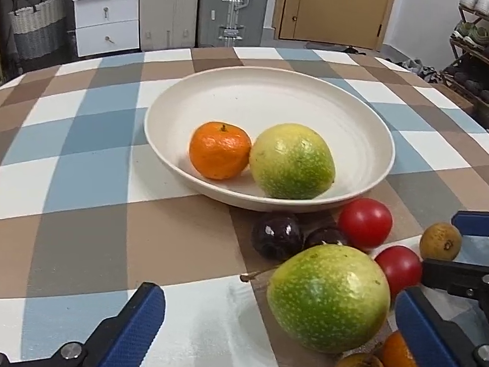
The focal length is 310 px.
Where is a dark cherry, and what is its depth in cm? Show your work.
Location: (277, 238)
Edges: (251, 237), (303, 237)
Size in the image = 303 - 251 = 52 px
True size ≈ 3.0 cm
Distance = focal length * true size / size in the image = 310 * 3.0 / 52 = 17.9 cm
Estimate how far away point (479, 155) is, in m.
0.339
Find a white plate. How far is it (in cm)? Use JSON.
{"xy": [255, 99], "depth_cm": 31.1}
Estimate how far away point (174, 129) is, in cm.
25.3
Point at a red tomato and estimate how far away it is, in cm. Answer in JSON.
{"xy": [366, 219], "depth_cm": 17.9}
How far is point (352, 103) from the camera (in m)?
0.298
